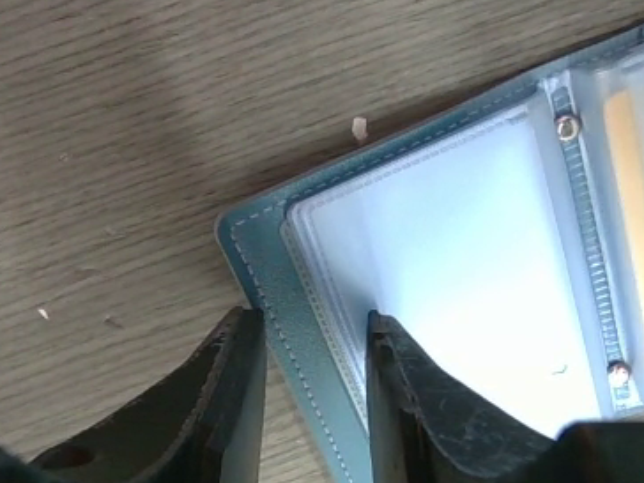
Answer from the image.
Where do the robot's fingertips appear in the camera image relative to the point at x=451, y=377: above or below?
above
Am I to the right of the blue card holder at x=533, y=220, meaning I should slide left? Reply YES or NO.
NO
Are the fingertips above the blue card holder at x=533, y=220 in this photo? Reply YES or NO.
NO
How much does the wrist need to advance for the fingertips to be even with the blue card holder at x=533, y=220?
2.2 centimeters
